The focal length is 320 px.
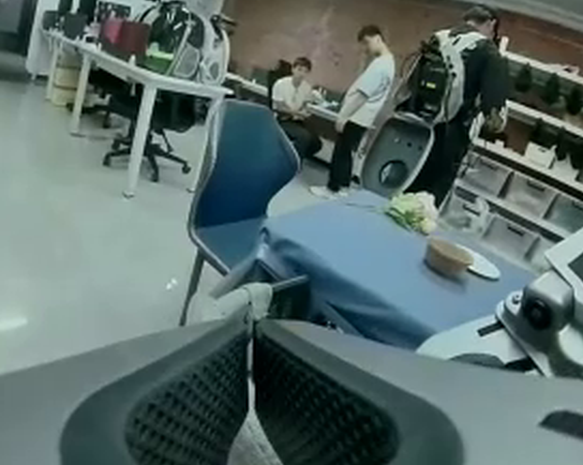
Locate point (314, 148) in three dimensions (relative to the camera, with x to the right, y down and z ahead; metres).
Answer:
(0.271, -0.955, 3.657)

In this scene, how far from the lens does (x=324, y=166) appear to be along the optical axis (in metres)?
4.283

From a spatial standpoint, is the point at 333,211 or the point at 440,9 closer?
the point at 333,211

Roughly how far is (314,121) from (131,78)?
2.886 meters

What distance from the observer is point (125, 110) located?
79.98 inches

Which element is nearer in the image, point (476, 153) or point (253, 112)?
point (253, 112)

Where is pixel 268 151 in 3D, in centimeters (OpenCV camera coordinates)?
(-7.4, -27.6, 107.6)

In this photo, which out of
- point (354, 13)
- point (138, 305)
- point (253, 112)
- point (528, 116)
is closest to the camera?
point (253, 112)

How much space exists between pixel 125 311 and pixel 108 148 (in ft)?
5.705

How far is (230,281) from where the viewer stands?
0.689 m

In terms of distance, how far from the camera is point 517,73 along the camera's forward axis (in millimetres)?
2463

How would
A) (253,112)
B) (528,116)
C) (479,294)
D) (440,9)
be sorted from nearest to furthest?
(479,294)
(253,112)
(528,116)
(440,9)

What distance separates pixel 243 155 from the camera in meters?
0.968

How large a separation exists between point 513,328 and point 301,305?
453mm

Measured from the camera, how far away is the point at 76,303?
106.2 cm

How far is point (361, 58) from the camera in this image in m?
3.818

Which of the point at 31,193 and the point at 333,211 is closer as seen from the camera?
the point at 333,211

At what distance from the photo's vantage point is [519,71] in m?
2.447

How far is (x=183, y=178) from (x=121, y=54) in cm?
102.6

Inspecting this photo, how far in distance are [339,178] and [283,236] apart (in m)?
2.666

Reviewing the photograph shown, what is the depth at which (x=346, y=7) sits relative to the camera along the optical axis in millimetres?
3742

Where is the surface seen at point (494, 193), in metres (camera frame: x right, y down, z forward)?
(1.892, -0.294, 2.825)

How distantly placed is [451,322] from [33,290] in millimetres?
1299
